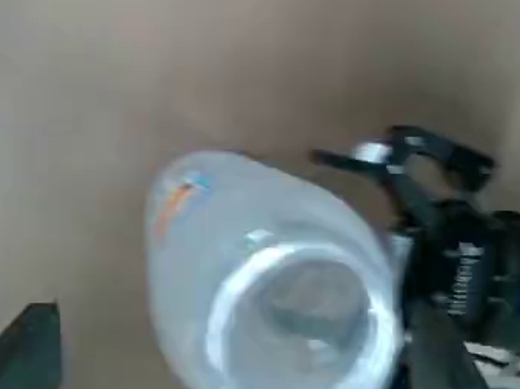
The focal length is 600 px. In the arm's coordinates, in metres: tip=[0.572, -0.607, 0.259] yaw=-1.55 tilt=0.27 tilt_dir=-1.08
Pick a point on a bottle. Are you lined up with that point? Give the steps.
Bottle: at (274, 282)
Going straight down, the gripper lands at: (226, 288)
Gap right in the image ≈ 0.016 m
Gap up in the image ≈ 0.000 m
Image right, in the arm's axes = (cos(yaw), sin(yaw)) = (cos(-1.55), sin(-1.55)) = (0.021, -1.000)
Image up, in the arm's axes = (-sin(yaw), cos(yaw)) = (1.000, 0.021)
Move = gap right × image right + gap up × image up = 0.016 × (0.021, -1.000) + 0.000 × (1.000, 0.021) = (0.000, -0.016) m
Goal = tip + move = (0.572, -0.607) + (0.000, -0.016) = (0.572, -0.623) m
Length of the move = √(0.000² + (-0.016)²) = 0.016 m
Lined up (within 0.02 m)? 0.016 < 0.02, so yes
